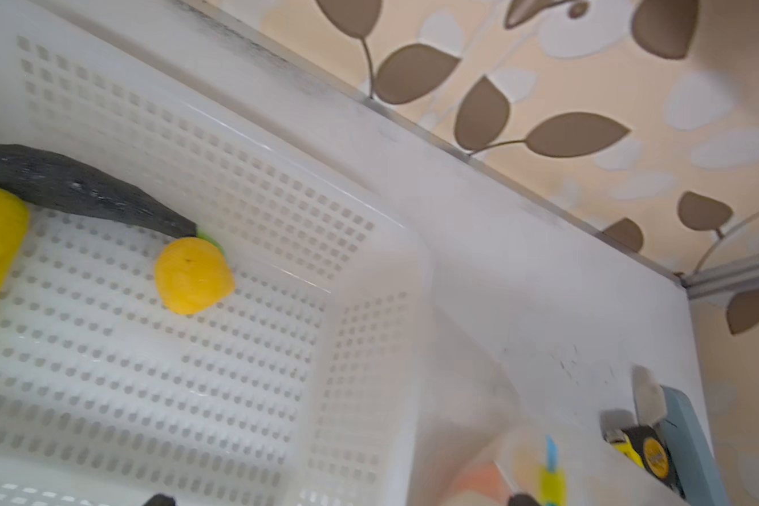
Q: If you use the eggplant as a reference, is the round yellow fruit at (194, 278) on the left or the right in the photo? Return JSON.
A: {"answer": "right"}
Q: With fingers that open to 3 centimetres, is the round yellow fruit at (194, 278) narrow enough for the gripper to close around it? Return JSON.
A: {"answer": false}
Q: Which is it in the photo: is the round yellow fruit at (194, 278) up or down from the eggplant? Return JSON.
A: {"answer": "down"}
